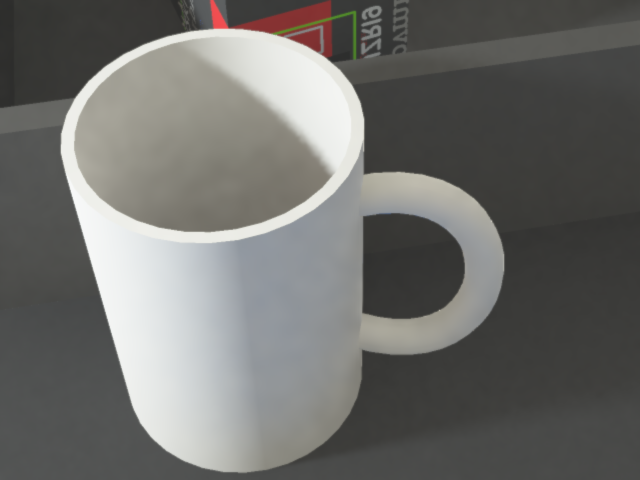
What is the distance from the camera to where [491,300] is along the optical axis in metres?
0.29

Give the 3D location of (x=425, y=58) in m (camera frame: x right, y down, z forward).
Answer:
(0.030, -0.051, 0.317)

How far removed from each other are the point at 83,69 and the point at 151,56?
5.98 inches

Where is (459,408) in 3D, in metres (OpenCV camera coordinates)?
(0.041, 0.049, 0.331)

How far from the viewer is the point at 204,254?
244mm

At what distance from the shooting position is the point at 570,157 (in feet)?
1.15

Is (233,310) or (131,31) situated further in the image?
(131,31)

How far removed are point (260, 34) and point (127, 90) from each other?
0.119 feet

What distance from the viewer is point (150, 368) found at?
11.39 inches

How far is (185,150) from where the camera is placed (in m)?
0.31

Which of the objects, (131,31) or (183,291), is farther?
(131,31)

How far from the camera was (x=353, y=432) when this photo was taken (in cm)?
32.6

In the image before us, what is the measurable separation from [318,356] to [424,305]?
7.4 centimetres

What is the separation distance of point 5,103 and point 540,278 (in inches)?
7.63

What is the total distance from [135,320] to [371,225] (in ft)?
0.35

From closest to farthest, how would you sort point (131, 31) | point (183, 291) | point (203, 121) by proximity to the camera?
point (183, 291) < point (203, 121) < point (131, 31)

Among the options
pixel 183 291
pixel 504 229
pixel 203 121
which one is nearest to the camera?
pixel 183 291

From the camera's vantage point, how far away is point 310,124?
296mm

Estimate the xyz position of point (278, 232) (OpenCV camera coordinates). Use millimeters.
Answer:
(-9, -2, 244)

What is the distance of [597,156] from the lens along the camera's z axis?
1.157ft

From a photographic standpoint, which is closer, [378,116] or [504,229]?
[378,116]

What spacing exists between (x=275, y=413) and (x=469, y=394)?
6.6 cm

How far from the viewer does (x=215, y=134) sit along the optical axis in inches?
12.21
